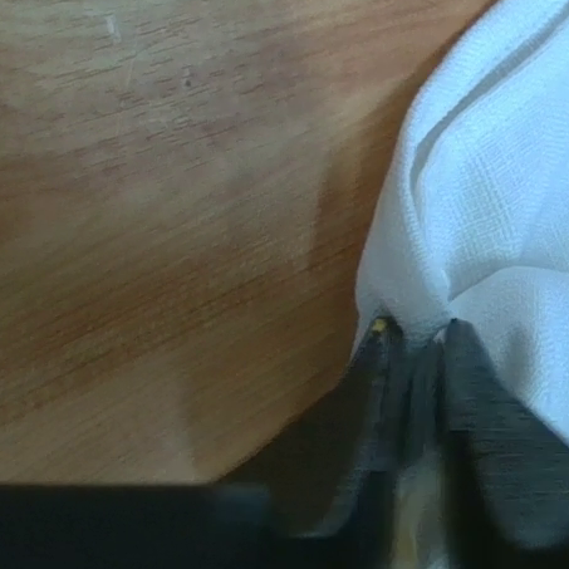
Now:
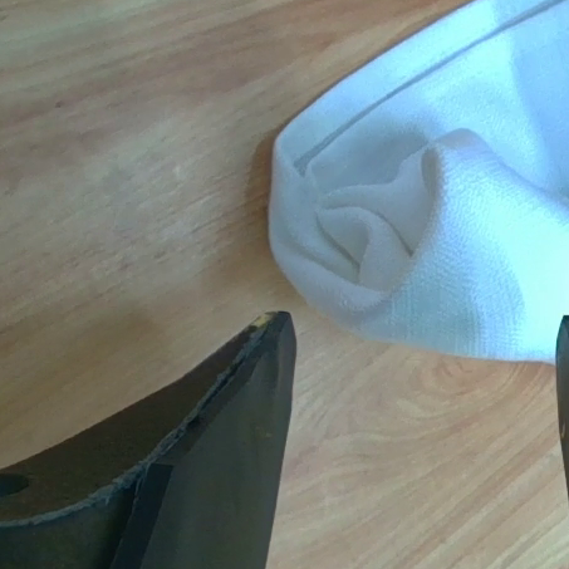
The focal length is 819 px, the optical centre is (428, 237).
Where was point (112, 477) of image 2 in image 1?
on the gripper
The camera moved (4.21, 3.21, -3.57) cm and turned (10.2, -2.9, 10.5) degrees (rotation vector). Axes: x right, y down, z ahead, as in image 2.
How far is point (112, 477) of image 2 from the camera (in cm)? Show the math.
Same point in image 1: it moves with the camera, so can't triangulate
Depth by eye ≈ 7.7 cm
